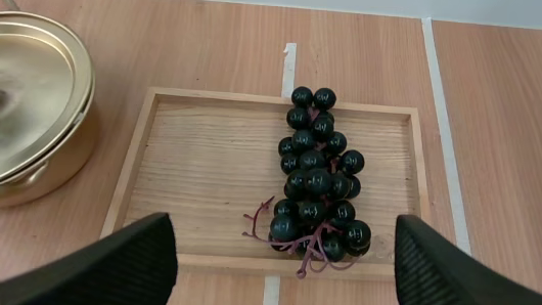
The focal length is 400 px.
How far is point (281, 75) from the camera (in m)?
0.428
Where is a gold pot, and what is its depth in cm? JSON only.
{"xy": [48, 118], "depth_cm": 29.5}
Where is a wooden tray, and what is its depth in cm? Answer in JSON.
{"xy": [202, 159], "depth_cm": 36.0}
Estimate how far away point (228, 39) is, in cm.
44.7
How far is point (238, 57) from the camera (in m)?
0.435
